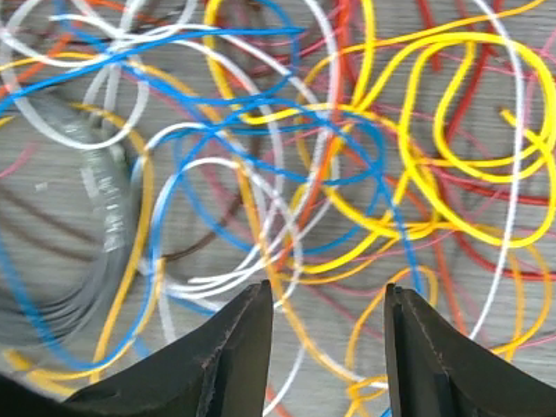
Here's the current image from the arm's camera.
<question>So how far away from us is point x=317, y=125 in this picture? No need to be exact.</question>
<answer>~24 centimetres</answer>
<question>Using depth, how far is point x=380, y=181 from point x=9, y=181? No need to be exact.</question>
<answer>~17 centimetres</answer>
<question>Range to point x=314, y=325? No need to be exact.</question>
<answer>~25 centimetres</answer>
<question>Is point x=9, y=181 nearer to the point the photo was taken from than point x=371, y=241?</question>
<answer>nope</answer>
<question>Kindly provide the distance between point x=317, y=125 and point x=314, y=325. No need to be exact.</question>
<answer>~9 centimetres</answer>
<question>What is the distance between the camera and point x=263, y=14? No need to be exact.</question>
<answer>~24 centimetres</answer>
